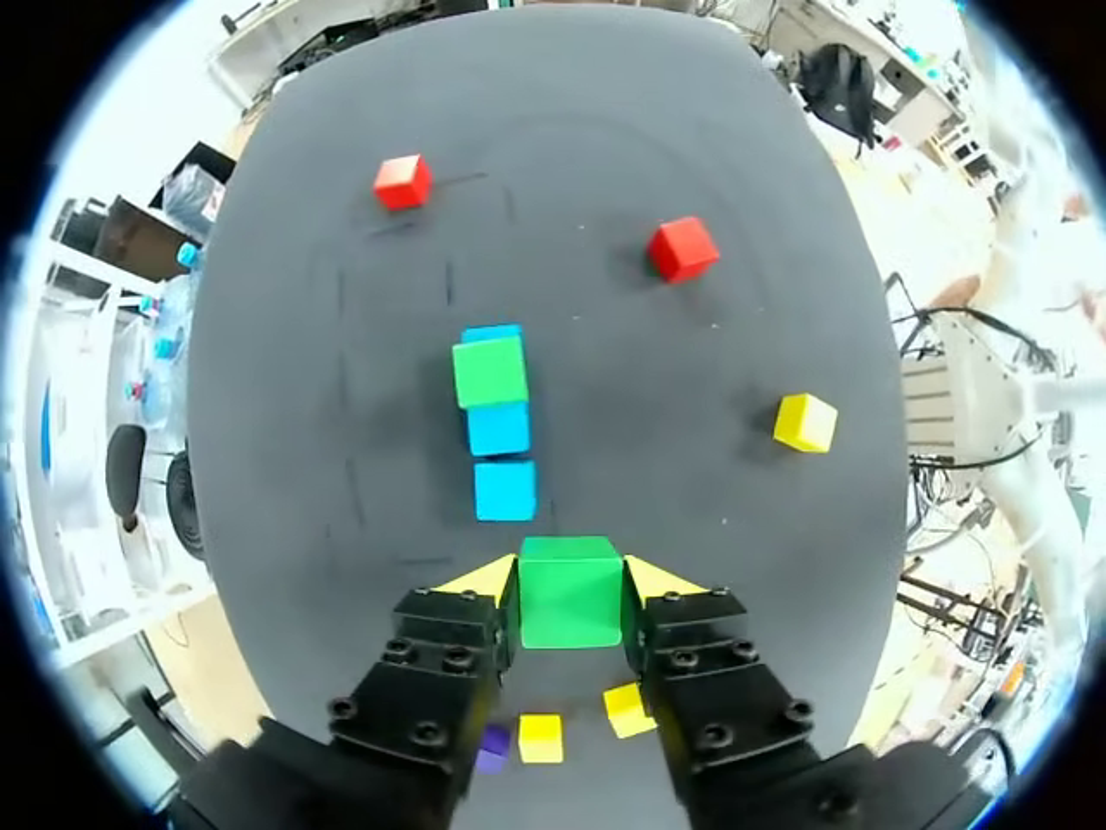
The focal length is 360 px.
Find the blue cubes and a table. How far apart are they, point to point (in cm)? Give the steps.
Blue cubes: at (505, 491), depth ≈ 18.5 cm
Table: at (327, 363), depth ≈ 21.2 cm
Gap across the image ≈ 15.6 cm
Depth gap = 21.2 − 18.5 = 2.7 cm
Total distance = √(gap across the image² + depth gap²) = √(15.6² + 2.7²) = 15.8 cm
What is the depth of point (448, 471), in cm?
21.3
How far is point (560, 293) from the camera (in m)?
0.22
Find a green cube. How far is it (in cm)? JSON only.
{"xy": [571, 607], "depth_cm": 10.0}
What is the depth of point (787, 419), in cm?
21.2
